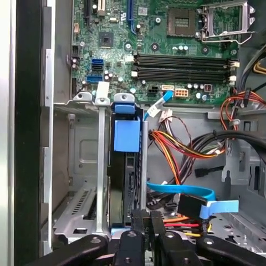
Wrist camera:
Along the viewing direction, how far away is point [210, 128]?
Close to 34.3 centimetres.
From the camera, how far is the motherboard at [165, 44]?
Somewhere near 32.4 centimetres.
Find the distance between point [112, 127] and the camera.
It's roughly 18.5 centimetres from the lens.
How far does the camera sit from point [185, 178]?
Its depth is about 27.5 centimetres.
